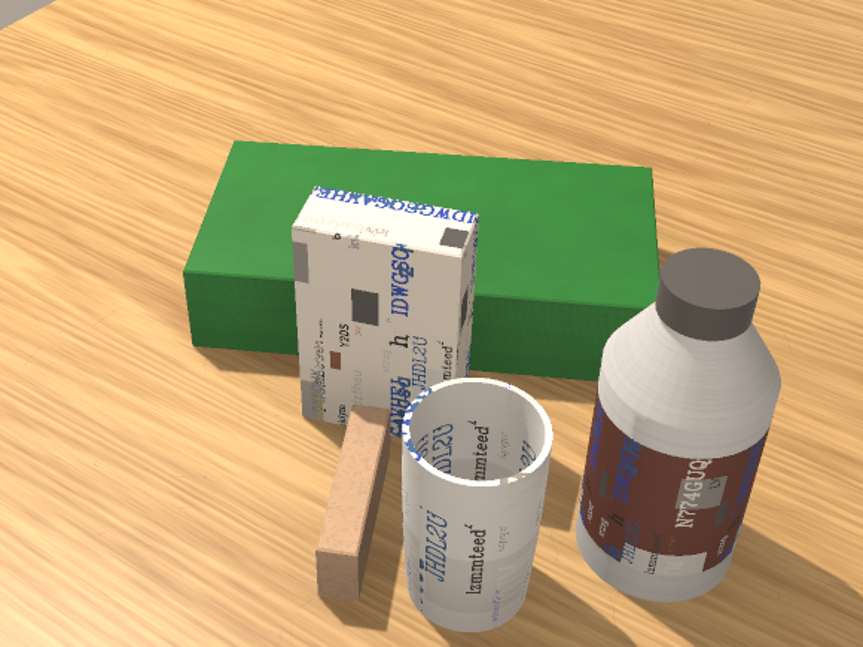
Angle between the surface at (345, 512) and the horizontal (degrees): 0
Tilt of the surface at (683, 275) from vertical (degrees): 90
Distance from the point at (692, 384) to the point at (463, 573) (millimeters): 98
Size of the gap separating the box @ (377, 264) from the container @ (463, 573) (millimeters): 40
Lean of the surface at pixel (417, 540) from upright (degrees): 2
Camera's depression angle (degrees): 41
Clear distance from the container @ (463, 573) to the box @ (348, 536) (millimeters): 14
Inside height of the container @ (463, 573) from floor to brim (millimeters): 78
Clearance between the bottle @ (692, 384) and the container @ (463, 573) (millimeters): 21
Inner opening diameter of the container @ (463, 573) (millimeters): 44
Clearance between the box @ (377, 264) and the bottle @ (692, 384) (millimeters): 57
